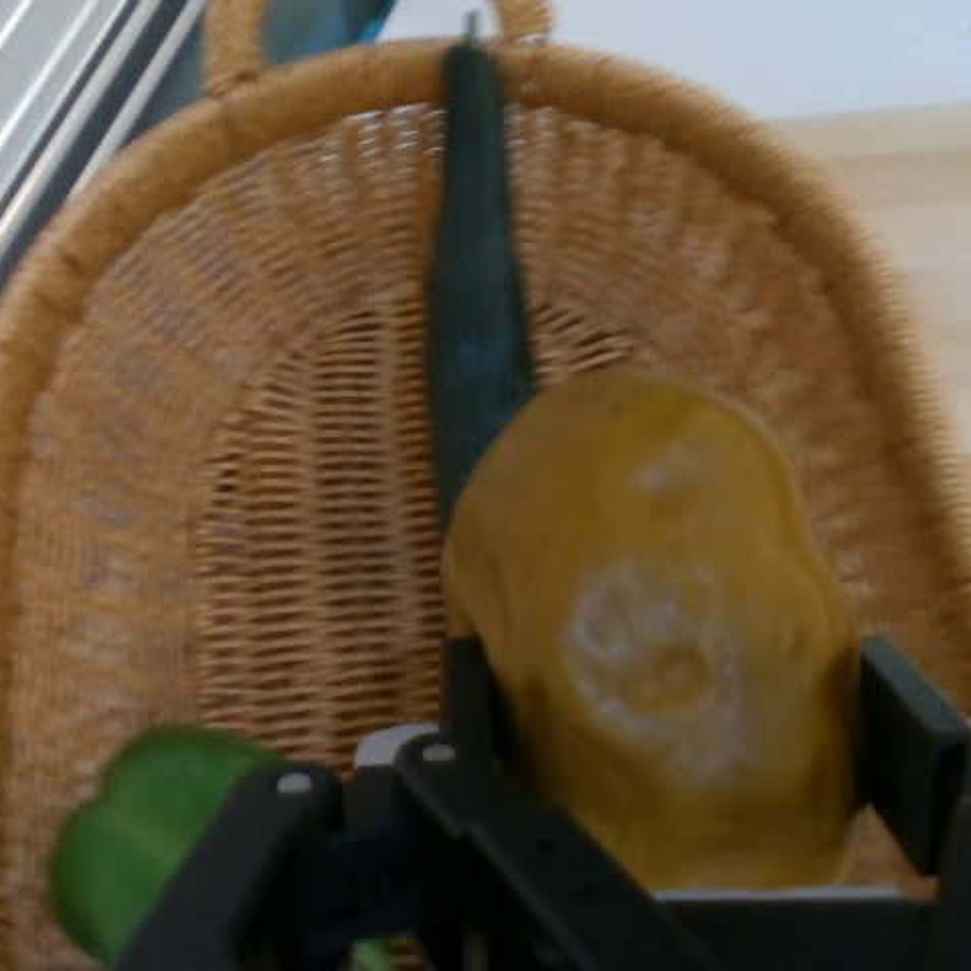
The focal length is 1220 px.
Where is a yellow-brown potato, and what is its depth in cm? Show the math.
Pixel: (634, 567)
Edge pixels: (510, 707), (829, 578)
Apparent size = sqrt((829 - 510)^2 + (707 - 578)^2) = 344 px
Physical size: about 4.6 cm
Distance from the camera = focal length * physical size / apparent size = 1220 * 4.6 / 344 = 16.3 cm
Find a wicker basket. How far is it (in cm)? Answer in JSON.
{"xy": [199, 537], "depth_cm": 39.3}
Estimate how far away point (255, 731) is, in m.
0.368
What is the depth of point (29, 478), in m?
0.359
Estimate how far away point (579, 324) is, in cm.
41.9
